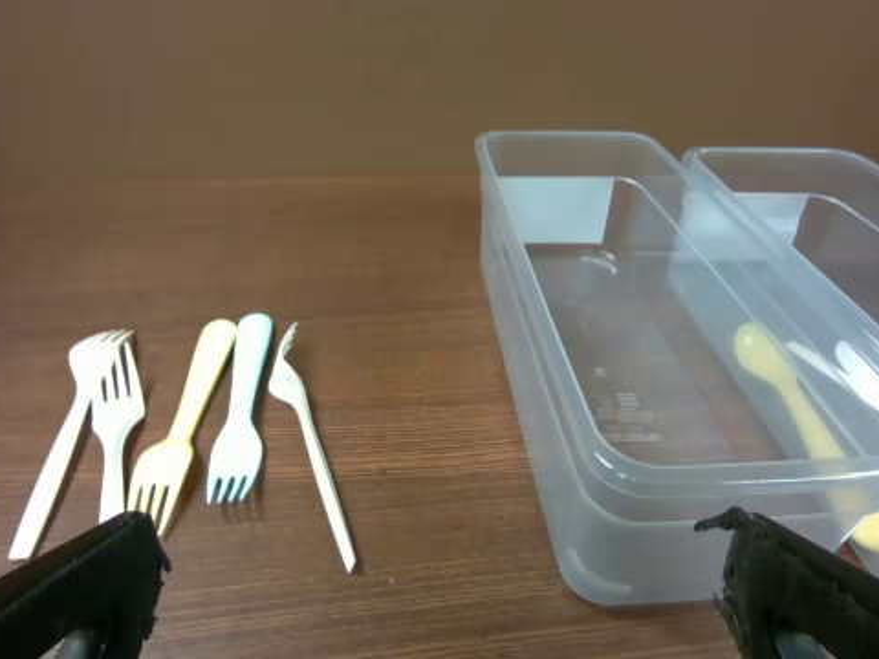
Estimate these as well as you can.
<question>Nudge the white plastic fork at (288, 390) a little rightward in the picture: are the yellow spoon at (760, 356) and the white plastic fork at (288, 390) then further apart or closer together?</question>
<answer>closer together</answer>
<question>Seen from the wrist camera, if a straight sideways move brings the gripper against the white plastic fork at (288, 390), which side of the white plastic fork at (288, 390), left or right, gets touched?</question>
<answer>right</answer>
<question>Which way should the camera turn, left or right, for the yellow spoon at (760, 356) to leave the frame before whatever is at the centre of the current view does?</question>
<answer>left</answer>
